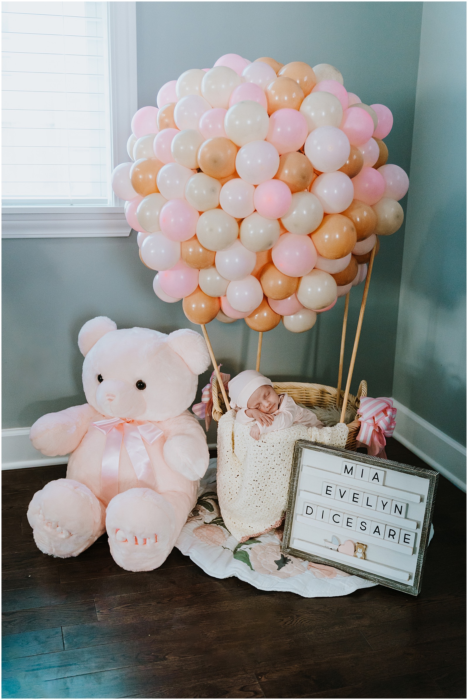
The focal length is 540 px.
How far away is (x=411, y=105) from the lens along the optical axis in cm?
218

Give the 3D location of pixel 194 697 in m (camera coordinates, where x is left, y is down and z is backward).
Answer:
(0.08, 0.73, -1.14)

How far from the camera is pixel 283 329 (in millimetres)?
2189

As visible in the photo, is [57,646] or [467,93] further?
[467,93]

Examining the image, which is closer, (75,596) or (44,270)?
(75,596)

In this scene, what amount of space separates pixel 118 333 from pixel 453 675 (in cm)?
129

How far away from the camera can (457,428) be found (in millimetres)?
2004

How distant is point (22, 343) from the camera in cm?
198

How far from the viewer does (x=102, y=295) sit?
6.59 ft

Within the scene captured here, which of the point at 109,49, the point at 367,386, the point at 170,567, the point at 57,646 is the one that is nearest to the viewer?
the point at 57,646

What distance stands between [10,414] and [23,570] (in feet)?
2.19

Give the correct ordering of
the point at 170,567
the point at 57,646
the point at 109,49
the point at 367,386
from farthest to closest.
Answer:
the point at 367,386 > the point at 109,49 > the point at 170,567 > the point at 57,646

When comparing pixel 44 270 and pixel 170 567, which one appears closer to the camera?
pixel 170 567

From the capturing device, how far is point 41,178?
1.91m

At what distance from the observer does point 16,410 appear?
6.61 feet

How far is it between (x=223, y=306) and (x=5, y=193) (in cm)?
99

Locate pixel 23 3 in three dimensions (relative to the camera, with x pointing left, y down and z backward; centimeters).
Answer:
(69, -113, -176)

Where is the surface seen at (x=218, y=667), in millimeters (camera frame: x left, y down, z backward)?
(34, 710, -1207)

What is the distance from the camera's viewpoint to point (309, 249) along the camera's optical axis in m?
1.30

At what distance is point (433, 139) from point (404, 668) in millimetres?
1800

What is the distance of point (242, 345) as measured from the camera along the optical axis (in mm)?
2166

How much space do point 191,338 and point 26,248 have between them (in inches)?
27.8

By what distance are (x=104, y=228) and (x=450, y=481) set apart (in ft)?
5.17
